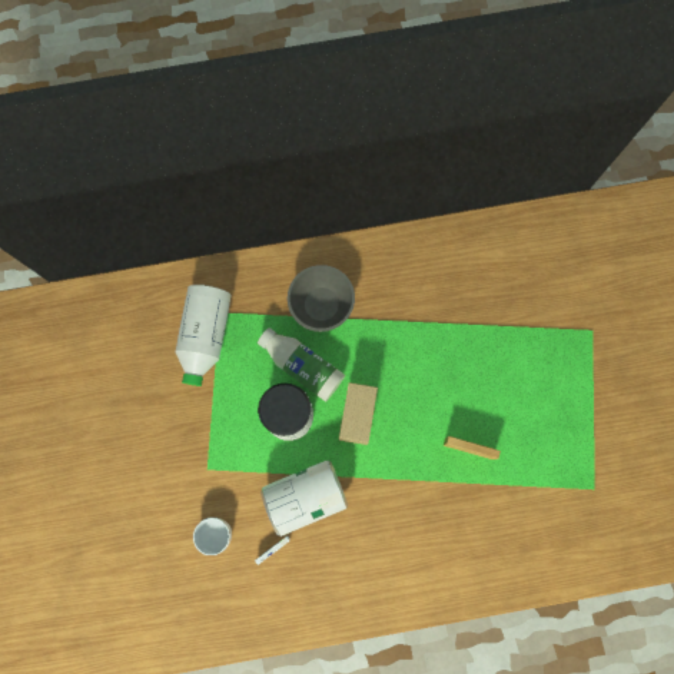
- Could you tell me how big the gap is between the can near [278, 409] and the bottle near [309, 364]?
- about 1.2 centimetres
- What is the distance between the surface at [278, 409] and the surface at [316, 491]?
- about 12.8 centimetres
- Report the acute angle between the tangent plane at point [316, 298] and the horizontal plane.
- about 1°
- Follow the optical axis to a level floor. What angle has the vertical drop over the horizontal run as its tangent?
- about 79°
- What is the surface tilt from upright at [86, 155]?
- about 0°
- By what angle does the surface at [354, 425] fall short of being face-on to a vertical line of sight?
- about 0°
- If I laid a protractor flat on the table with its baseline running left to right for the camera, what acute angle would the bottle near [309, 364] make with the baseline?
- about 36°
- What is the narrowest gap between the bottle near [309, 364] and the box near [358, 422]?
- about 1.3 centimetres
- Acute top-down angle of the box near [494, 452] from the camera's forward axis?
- about 74°
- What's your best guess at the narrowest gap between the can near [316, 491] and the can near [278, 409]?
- about 4.8 centimetres
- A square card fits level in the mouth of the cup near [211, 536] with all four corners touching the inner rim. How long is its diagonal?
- about 5.0 centimetres
